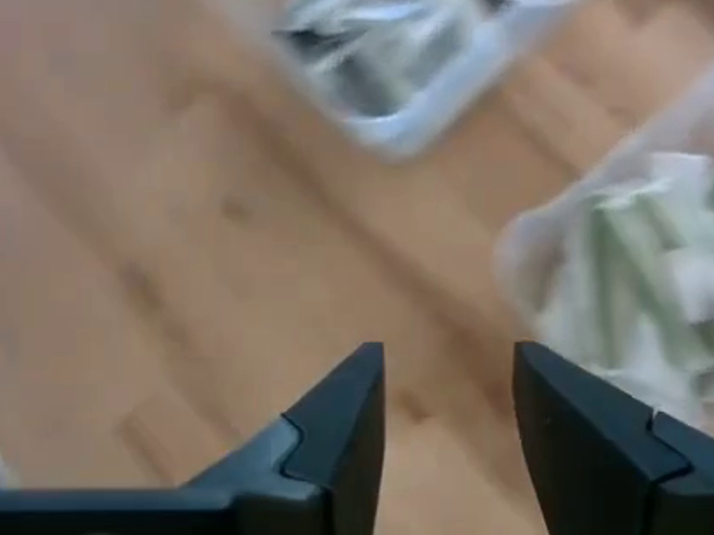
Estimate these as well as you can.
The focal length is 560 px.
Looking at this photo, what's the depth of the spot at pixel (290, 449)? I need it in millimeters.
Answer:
Approximately 67 millimeters.
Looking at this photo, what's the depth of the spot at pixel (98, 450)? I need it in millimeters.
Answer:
Approximately 311 millimeters.
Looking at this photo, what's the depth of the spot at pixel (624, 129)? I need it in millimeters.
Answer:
Approximately 288 millimeters.
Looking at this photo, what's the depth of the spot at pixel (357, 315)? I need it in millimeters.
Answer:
Approximately 298 millimeters.
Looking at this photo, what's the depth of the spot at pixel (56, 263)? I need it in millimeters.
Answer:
Approximately 334 millimeters.
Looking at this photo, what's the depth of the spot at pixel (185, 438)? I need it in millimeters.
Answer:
Approximately 304 millimeters.
